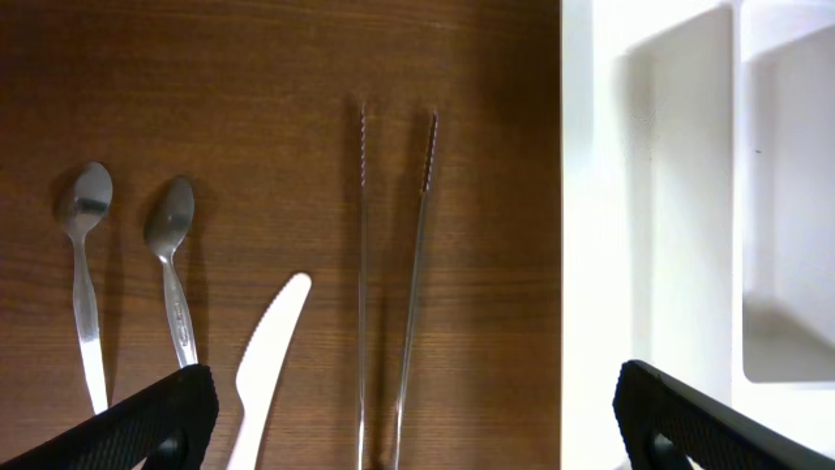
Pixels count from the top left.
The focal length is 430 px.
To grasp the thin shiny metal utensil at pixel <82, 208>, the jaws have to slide left.
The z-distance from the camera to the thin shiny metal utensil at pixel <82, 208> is 23 cm.
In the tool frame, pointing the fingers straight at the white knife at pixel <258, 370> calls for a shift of 9 cm left and 10 cm down.
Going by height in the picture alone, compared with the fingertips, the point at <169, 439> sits lower.
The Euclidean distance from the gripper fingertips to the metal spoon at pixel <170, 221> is 20 cm.
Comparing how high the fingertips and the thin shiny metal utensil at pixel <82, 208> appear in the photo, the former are lower.
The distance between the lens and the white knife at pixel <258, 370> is 24 cm.
